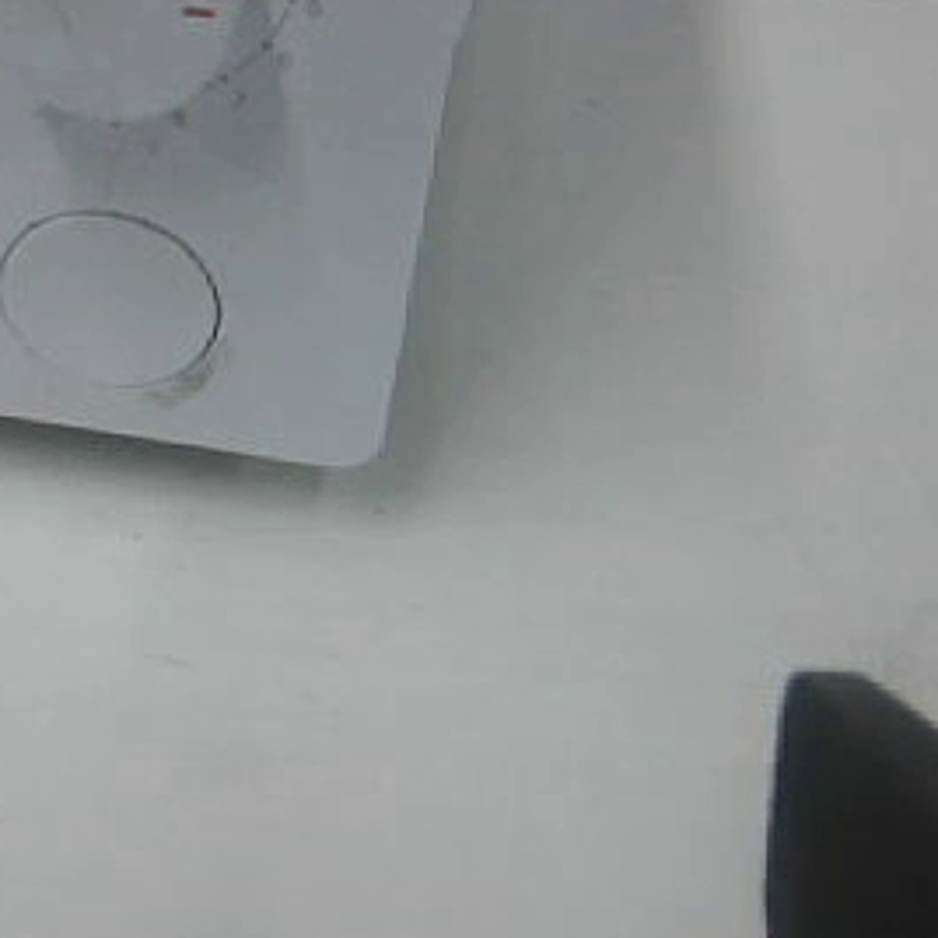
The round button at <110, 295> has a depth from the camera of 11 in.
